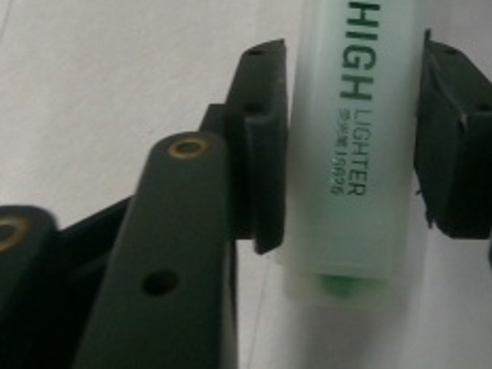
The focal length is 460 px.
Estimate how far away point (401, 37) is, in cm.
8.1
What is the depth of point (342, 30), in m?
0.080
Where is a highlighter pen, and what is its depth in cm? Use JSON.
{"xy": [350, 138], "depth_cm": 8.3}
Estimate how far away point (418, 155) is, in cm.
8.9
